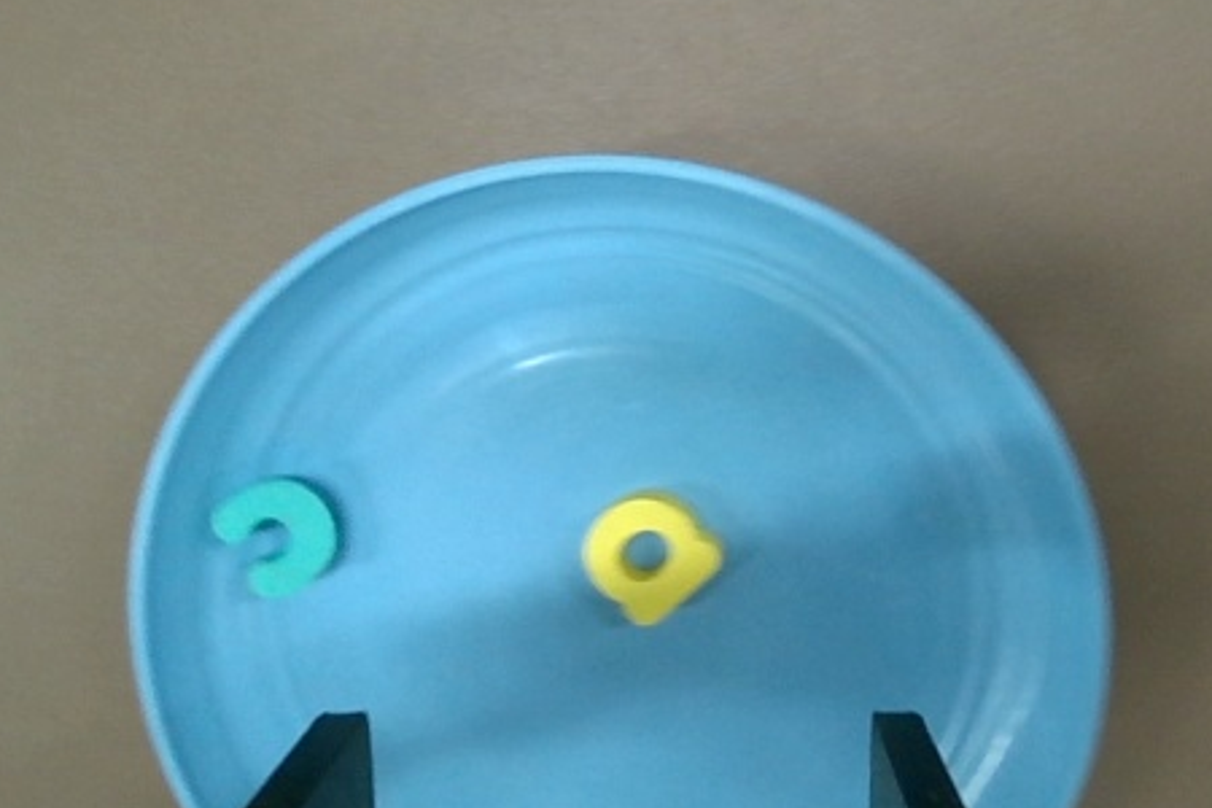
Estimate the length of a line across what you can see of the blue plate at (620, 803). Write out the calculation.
Actual span: about 19.3 cm
Edges: (133, 573), (1102, 573)
Span in the image = 1102 - 133 = 969 px
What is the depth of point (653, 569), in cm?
22.2
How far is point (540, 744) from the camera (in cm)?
23.3
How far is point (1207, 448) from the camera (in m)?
0.221
